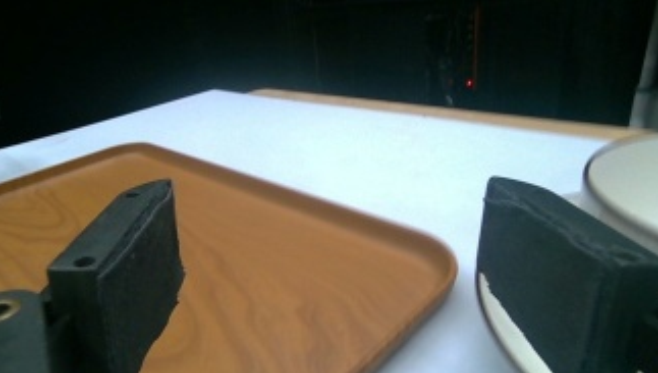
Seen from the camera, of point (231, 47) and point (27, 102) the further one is point (231, 47).
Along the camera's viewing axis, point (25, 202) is 35.7 centimetres out.
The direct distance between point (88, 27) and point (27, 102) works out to 24.8 centimetres.
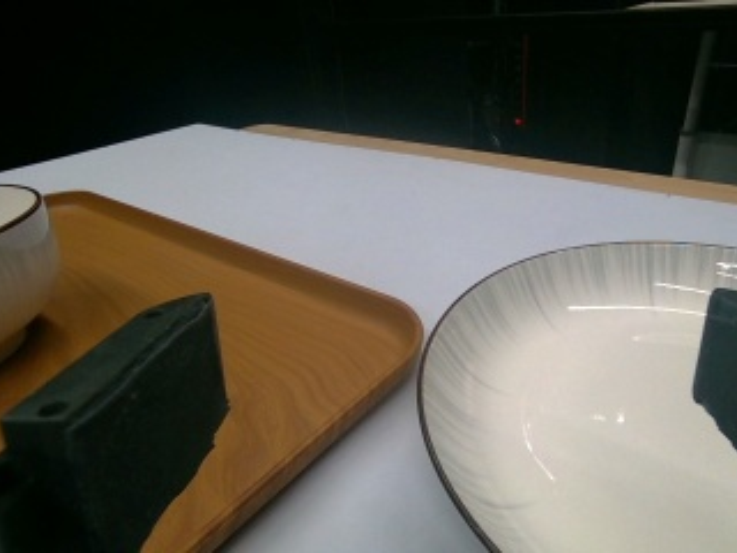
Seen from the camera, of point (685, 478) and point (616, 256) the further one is point (616, 256).
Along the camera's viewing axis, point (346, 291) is 24.4 centimetres out.
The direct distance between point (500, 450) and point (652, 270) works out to 11.0 centimetres.
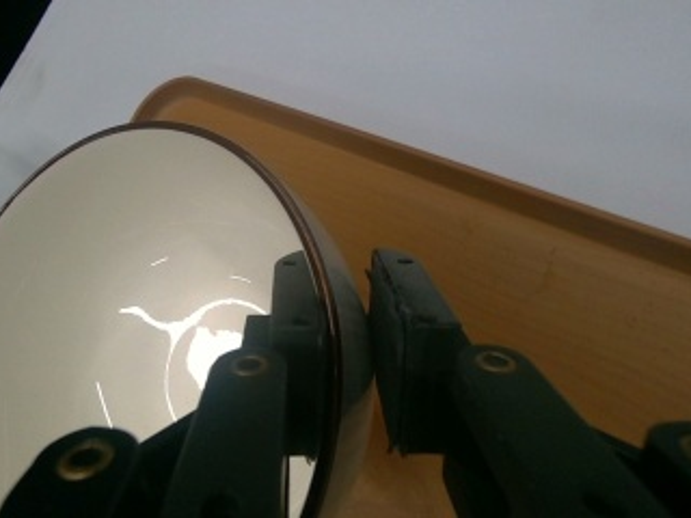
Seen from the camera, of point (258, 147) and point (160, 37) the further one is point (160, 37).
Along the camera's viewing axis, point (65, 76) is 34.4 centimetres out.
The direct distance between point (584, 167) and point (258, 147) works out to 15.8 centimetres.
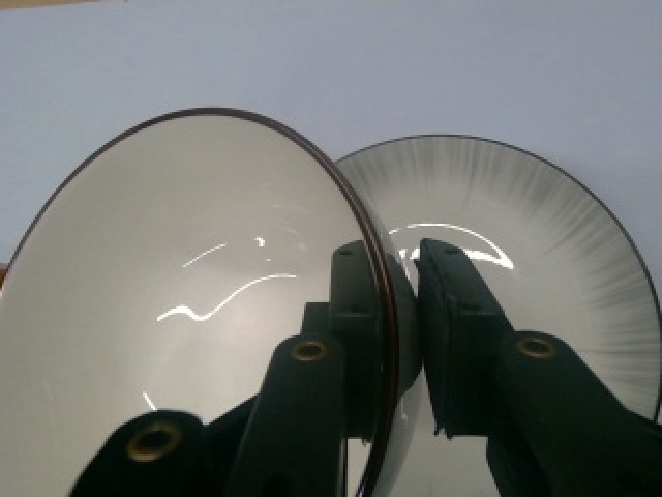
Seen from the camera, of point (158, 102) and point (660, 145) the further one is point (158, 102).
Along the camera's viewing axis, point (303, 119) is 27.8 centimetres out.
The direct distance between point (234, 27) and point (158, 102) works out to 7.5 centimetres.
